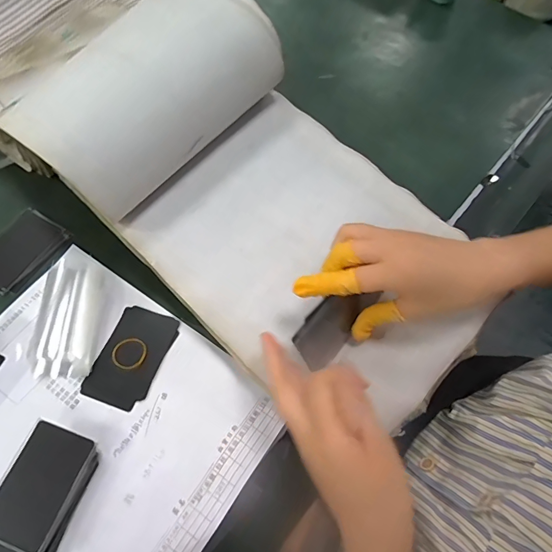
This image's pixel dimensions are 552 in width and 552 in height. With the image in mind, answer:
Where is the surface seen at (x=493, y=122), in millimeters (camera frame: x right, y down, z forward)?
(294, -206, 532)

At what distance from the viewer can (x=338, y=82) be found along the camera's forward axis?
56.9cm

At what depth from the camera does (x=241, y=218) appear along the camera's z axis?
405 mm

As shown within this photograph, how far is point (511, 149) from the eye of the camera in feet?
1.701

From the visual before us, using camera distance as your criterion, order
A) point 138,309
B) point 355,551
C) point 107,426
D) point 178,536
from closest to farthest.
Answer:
point 355,551 < point 178,536 < point 107,426 < point 138,309

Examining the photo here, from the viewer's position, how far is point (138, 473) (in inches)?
13.59

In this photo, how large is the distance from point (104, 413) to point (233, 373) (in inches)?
4.84

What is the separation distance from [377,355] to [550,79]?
20.35 inches

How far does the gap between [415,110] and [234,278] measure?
35.9 centimetres

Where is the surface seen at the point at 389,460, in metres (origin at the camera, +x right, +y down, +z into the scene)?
(0.073, 0.119, 0.250)

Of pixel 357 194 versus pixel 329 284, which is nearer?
pixel 329 284

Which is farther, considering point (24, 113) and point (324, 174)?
point (324, 174)

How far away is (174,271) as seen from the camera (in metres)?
0.379

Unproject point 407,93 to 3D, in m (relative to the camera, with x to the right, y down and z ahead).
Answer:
(0.182, -0.252, 0.549)

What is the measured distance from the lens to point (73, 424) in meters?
0.362

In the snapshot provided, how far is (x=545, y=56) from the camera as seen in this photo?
0.590 m

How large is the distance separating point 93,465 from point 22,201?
30.8cm

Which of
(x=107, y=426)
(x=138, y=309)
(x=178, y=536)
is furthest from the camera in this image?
(x=138, y=309)

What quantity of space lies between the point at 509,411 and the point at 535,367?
0.066 m

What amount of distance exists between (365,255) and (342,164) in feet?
0.578

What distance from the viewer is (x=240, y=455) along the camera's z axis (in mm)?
348

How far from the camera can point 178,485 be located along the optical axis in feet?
1.116

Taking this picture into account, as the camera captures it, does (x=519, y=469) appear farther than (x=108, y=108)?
No
